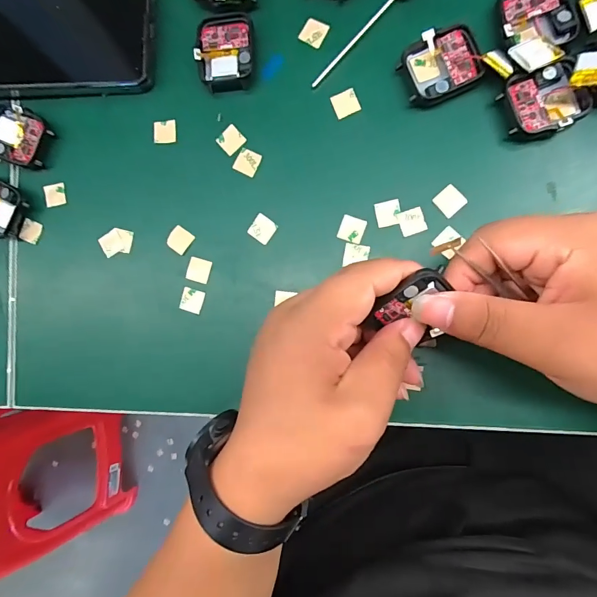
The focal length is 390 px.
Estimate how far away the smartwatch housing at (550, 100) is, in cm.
22.7
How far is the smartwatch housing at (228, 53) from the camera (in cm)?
25.3
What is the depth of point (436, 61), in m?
0.23
